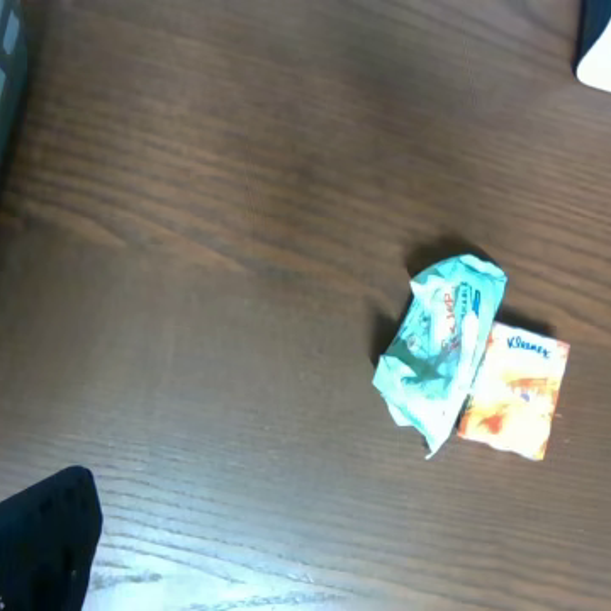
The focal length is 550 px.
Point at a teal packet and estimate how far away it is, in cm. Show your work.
Location: (430, 362)
Edge pixels: (405, 424), (472, 257)
Apparent size = sqrt((472 - 405)^2 + (424 - 257)^2) = 180 px
Real size ≈ 10.8 cm
Depth = focal length * real size / apparent size = 550 * 10.8 / 180 = 33.0 cm
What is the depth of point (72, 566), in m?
0.091
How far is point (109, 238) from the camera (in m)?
0.333
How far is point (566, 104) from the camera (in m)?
0.401
